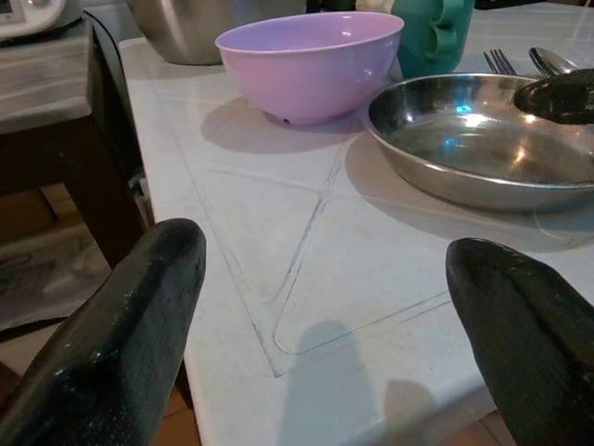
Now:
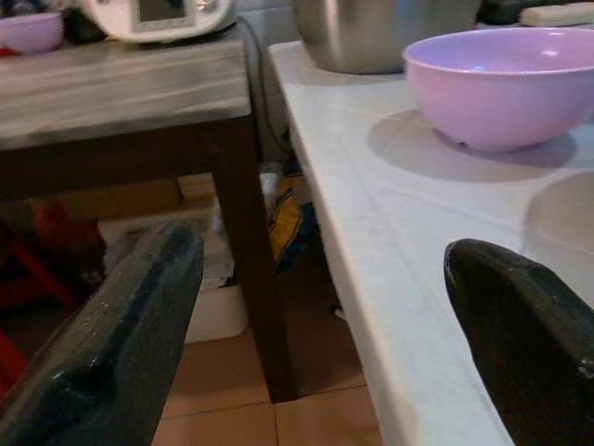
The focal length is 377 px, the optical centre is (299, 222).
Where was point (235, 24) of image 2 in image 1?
[81, 20]
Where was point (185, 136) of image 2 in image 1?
[18, 144]
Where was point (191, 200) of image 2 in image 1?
[66, 217]
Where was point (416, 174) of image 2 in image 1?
[240, 152]
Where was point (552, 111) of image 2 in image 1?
[340, 82]
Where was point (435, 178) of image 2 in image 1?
[257, 154]
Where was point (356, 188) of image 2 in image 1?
[182, 172]
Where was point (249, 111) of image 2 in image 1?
[89, 112]
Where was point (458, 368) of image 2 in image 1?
[242, 314]
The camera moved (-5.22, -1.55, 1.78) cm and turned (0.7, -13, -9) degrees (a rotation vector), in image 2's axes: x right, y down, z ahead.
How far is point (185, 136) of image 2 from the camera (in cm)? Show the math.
Match in image 1: (18, 144)
Lens distortion: small
With the camera's turn undone = (18, 144) rotated by (-0.7, 13, 9) degrees = (146, 126)
Shift in x = 146 - 185 = -39 px
Pixels from centre = 146 - 299 = -153 px
Depth = (focal length * move right - pixels from centre * move ahead) / shift = (377 * (-5.22) - (-153) * 1.78) / (-39) = (-1967.94 - (-272.34)) / (-39) = -1695.6 / (-39) = 43.5 cm
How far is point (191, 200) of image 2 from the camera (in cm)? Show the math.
Match in image 1: (66, 217)
Lens distortion: small
With the camera's turn undone = (66, 217) rotated by (-0.7, 13, 9) degrees = (174, 195)
Shift in x = 174 - 191 = -17 px
Pixels from centre = 174 - 299 = -125 px
Depth = (focal length * move right - pixels from centre * move ahead) / shift = (377 * (-5.22) - (-125) * 1.78) / (-17) = (-1967.94 - (-222.5)) / (-17) = -1745.44 / (-17) = 102.7 cm
